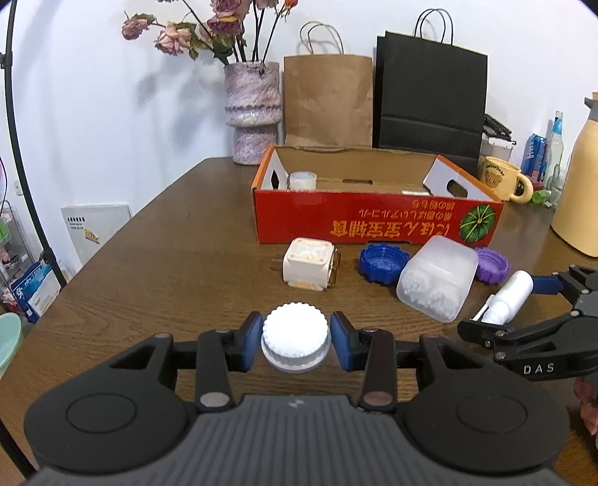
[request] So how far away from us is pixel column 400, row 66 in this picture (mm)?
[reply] 467
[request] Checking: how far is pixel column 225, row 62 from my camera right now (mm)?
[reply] 498
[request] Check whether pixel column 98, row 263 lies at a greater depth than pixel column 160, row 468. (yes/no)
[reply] Yes
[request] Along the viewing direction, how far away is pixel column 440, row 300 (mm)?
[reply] 219
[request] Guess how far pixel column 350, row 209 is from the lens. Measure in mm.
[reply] 308
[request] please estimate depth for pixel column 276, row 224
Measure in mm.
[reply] 321
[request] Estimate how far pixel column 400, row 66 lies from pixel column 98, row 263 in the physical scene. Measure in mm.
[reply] 652
